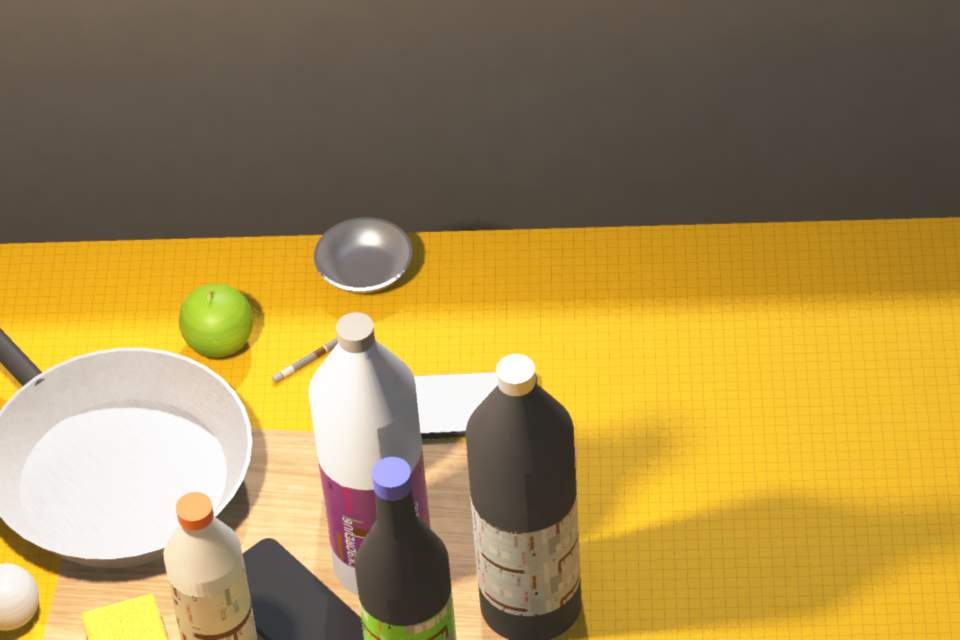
Let me know whether the pan at <115, 450> is farther from the camera than 2 m. Reply YES or NO.

YES

Please report the distance between the lens and the bowl at <363, 255>. Measure in m.

It's about 3.07 m away.

I'd like to know which is nearer the camera: the surface at <317, 25> or the surface at <438, 615>.

That's the surface at <438, 615>.

